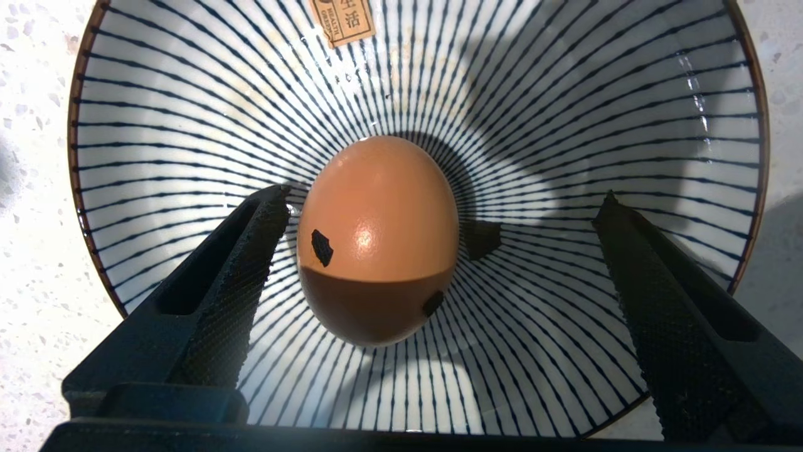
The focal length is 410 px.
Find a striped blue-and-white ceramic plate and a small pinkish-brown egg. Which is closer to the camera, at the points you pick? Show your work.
Striped blue-and-white ceramic plate: pixel (188, 94), depth: about 11.1 cm
Small pinkish-brown egg: pixel (379, 239), depth: about 8.7 cm
Depths: 8.7 < 11.1
Answer: small pinkish-brown egg
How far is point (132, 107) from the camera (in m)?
0.107
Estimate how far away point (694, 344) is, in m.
0.078
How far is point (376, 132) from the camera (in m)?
0.120
